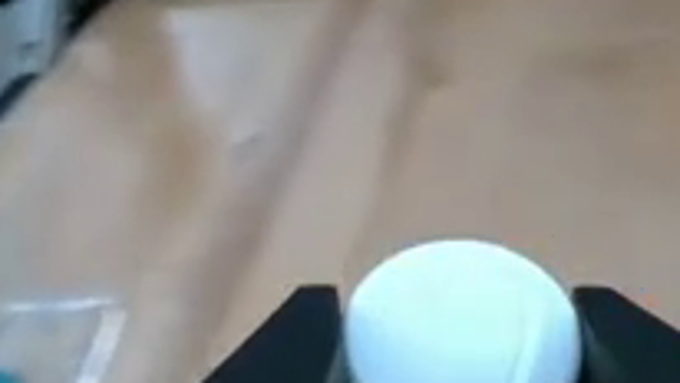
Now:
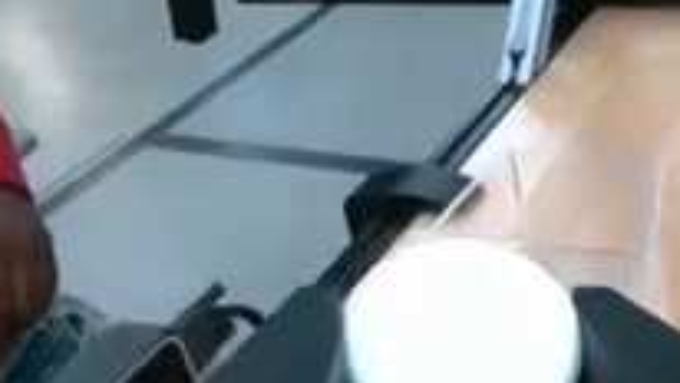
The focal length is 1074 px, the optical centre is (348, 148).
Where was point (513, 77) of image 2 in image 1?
[23, 69]
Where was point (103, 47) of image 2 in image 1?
out of view
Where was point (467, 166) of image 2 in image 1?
out of view
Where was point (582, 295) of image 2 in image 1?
on the gripper
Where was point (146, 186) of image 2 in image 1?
out of view
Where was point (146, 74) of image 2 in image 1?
out of view
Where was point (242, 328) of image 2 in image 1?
out of view
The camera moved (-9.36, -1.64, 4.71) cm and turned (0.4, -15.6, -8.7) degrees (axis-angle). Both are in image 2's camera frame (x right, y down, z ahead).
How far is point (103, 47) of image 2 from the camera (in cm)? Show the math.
In image 1: out of view, so can't triangulate
Depth ≈ 326.6 cm
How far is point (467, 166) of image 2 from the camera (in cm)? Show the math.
In image 1: out of view, so can't triangulate
Depth ≈ 52.0 cm
